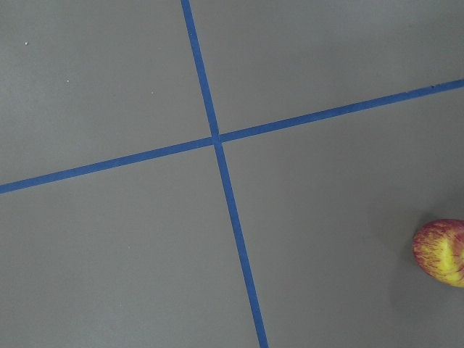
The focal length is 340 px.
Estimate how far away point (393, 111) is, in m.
0.40
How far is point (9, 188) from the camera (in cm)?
40.6
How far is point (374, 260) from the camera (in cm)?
39.7
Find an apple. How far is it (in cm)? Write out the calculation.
Position in the image: (438, 242)
Opposite edges: (438, 220), (438, 280)
Size in pixels = 280 - 220 = 60 px
Real size ≈ 6.4 cm
Distance = focal length · real size / size in pixels = 340 · 6.4 / 60 = 36.3 cm
